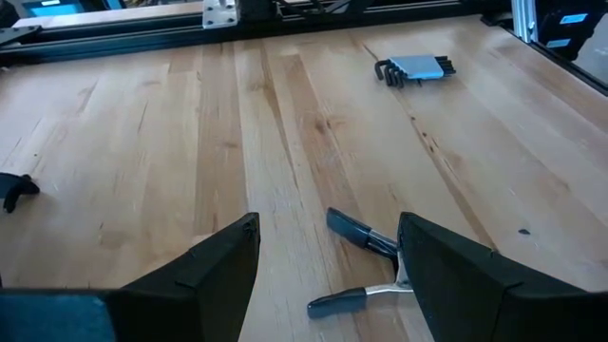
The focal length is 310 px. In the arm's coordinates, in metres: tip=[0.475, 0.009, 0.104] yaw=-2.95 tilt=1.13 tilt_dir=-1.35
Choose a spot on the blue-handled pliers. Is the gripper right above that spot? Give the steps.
Blue-handled pliers: at (340, 303)
Spot straight below the gripper: (333, 331)
Gap right in the picture ≈ 0.004 m
Gap up in the picture ≈ 0.011 m
Picture right, in the arm's axes = (cos(yaw), sin(yaw)) = (cos(-2.95), sin(-2.95)) = (-0.982, -0.190)
Picture up, in the arm's axes = (-sin(yaw), cos(yaw)) = (0.190, -0.982)
Move = gap right × picture right + gap up × picture up = 0.004 × (-0.982, -0.190) + 0.011 × (0.190, -0.982) = (-0.002, -0.012) m
Target = tip + move = (0.475, 0.009) + (-0.002, -0.012) = (0.473, -0.003) m
Distance to move = √((-0.002)² + (-0.012)²) = 0.012 m
Lined up (within 0.02 m)? 0.012 < 0.02, so yes
